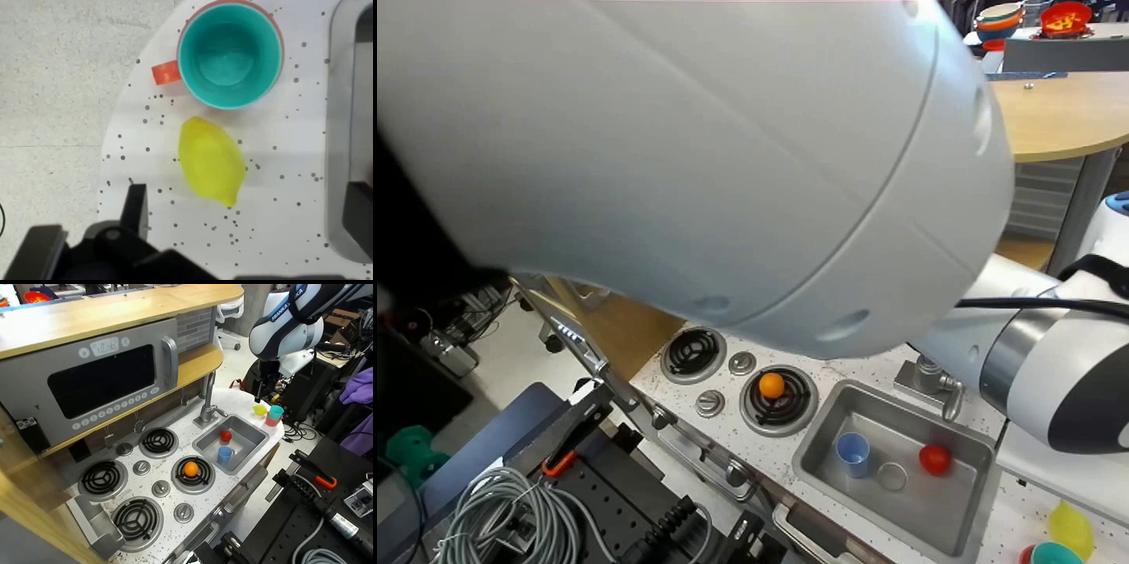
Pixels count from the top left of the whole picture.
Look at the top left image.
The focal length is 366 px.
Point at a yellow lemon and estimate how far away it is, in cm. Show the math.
Location: (210, 161)
Edges: (178, 148), (244, 174)
Span in pixels = sqrt((244 - 178)^2 + (174 - 148)^2) = 71 px
Actual span ≈ 4.5 cm
Distance from the camera = focal length * actual span / span in pixels = 366 * 4.5 / 71 = 23.2 cm
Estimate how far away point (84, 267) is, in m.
0.110
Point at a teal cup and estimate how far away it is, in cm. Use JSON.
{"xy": [228, 57], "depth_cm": 23.6}
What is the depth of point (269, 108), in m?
0.245
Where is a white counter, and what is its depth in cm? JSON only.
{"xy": [290, 220], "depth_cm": 25.8}
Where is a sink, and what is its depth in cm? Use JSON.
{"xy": [339, 125], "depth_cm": 23.9}
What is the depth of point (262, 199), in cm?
25.8
